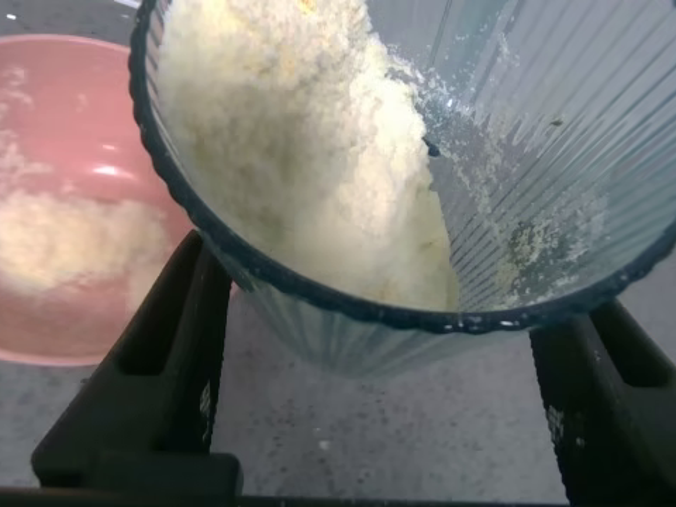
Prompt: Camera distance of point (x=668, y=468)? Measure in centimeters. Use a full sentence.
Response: From the look of it, point (x=668, y=468) is 7 centimetres from the camera.

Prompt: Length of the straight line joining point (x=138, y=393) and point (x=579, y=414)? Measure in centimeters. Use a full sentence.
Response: The segment joining point (x=138, y=393) and point (x=579, y=414) has a length of 8 centimetres.

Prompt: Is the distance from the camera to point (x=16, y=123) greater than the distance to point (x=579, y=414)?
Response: yes

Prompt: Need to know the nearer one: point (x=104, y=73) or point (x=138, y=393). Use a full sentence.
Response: For point (x=104, y=73) versus point (x=138, y=393), closer to the camera is point (x=138, y=393).

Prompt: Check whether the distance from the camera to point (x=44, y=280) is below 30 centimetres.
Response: yes

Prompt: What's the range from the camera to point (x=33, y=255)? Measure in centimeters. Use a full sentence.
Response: The estimated depth of point (x=33, y=255) from the camera is 22 centimetres.

